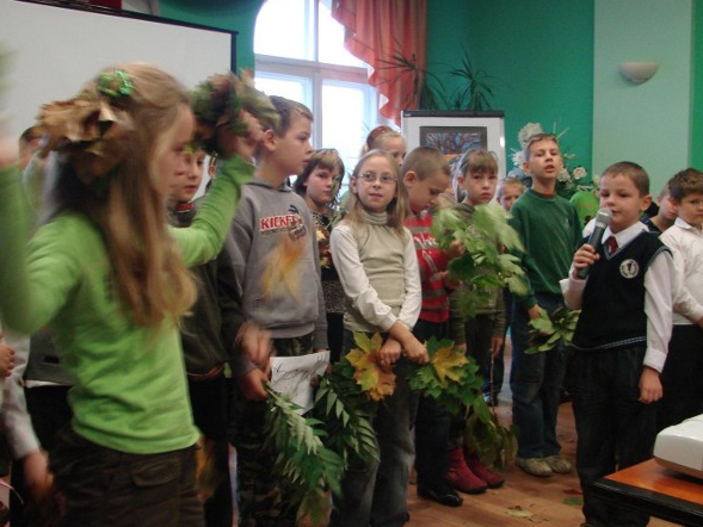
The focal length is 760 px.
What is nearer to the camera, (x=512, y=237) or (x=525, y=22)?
(x=512, y=237)

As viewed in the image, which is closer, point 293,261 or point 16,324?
point 16,324

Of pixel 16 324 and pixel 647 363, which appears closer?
pixel 16 324

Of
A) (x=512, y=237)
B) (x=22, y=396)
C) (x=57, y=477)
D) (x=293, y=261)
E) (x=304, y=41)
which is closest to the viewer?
(x=57, y=477)

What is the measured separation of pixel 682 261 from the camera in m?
3.28

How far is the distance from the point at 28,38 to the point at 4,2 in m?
0.24

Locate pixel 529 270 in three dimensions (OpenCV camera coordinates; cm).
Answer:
(86, 3, 367)

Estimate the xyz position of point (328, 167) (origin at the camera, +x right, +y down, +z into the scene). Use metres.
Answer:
(-0.10, -0.41, 3.27)

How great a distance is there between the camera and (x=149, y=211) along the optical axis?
49.9 inches

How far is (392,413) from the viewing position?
2753 millimetres

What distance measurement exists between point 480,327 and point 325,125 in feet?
13.9

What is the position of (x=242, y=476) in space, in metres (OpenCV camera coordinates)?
(-0.33, 0.65, 2.30)

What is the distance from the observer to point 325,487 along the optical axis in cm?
241

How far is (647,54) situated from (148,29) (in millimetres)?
4167

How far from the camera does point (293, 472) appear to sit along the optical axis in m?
2.24

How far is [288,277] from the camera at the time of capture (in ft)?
7.74

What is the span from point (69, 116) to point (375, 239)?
5.49 feet

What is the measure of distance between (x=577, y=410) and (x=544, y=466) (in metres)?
0.88

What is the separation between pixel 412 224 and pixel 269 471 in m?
1.24

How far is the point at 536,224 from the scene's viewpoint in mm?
3668

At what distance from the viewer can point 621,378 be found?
2.66m

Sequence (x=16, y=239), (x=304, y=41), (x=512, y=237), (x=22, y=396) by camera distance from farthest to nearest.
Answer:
(x=304, y=41) > (x=512, y=237) > (x=22, y=396) > (x=16, y=239)

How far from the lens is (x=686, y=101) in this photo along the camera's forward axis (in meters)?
6.39
